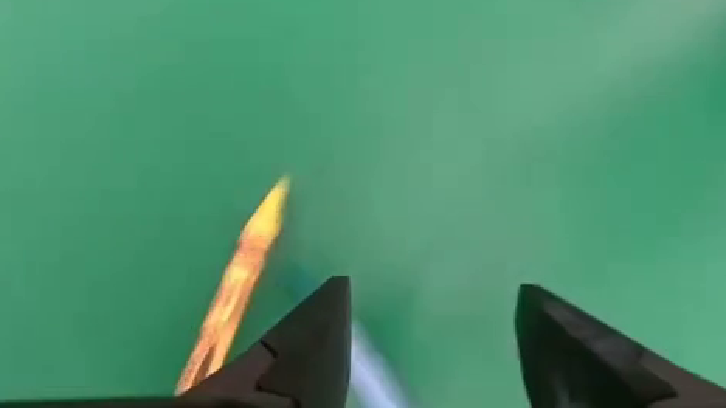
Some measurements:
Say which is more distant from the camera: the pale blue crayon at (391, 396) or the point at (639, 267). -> The point at (639, 267)
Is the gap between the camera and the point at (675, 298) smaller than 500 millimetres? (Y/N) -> Y
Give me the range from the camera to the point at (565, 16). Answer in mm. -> 215 millimetres
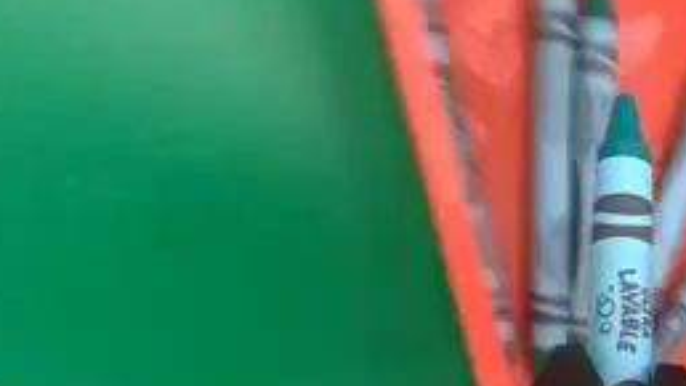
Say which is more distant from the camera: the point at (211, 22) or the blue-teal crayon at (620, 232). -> The point at (211, 22)
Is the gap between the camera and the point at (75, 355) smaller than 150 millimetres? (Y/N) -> N
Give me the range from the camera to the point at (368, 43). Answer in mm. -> 202 millimetres
